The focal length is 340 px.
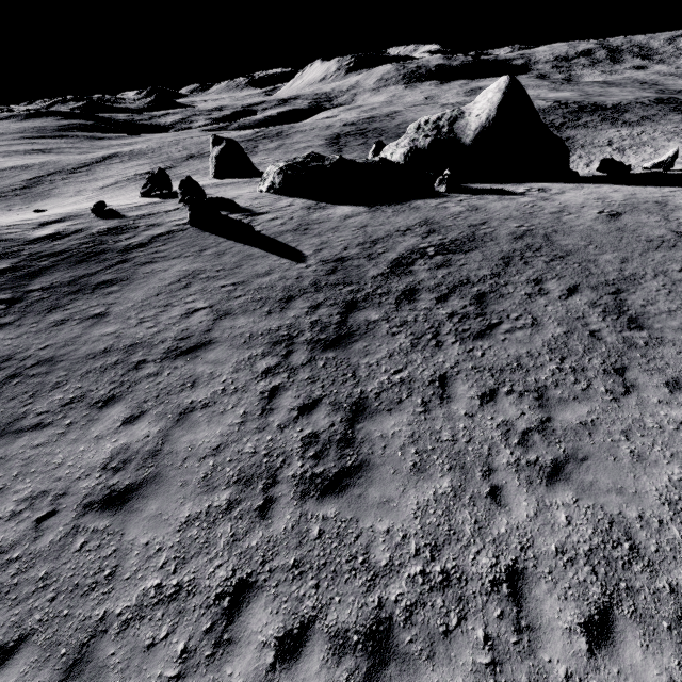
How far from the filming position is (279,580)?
527 centimetres

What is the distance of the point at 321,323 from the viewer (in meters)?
10.3

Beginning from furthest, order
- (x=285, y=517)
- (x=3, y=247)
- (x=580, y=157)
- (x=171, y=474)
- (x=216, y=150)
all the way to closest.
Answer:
(x=580, y=157) > (x=216, y=150) > (x=3, y=247) > (x=171, y=474) > (x=285, y=517)

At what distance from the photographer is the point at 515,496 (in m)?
6.01

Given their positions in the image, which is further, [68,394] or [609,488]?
[68,394]

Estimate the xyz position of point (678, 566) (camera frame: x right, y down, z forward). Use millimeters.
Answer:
(4961, 3315, 5016)

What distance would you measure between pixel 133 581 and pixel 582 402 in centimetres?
915

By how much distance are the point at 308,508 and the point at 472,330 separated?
6438 millimetres

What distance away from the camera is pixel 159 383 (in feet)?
28.9

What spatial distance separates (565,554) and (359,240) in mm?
12479

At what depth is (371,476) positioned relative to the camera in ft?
21.3

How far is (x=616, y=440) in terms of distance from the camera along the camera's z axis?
669 cm

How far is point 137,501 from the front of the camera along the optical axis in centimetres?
644

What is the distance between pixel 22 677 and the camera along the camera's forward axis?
4.62 metres

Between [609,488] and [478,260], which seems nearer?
[609,488]

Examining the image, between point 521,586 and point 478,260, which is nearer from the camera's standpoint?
point 521,586

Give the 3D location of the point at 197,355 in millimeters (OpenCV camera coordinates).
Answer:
(-4016, 403, 9555)

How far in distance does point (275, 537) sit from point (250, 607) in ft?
3.22

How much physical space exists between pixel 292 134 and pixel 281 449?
72082 mm

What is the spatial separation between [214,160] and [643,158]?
163ft

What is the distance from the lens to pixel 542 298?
1055 cm

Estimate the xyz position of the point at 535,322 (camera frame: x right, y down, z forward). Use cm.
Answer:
(552, -53, 969)

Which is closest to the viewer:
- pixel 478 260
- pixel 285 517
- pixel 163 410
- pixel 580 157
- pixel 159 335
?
pixel 285 517
